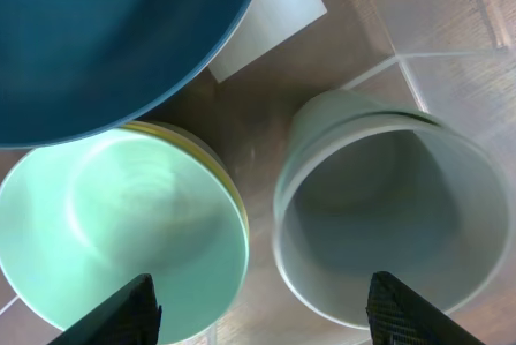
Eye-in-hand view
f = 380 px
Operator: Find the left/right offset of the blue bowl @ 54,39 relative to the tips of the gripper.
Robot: Left: 10.0 centimeters
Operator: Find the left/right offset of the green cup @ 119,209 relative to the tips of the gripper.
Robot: Left: 8.6 centimeters
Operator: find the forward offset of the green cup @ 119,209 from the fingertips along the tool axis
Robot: Around 11.3 centimeters
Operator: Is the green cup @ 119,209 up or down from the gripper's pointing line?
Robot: Down
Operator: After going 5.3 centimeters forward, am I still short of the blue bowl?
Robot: Yes
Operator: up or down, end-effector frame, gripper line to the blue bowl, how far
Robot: Up: 4.6 centimeters
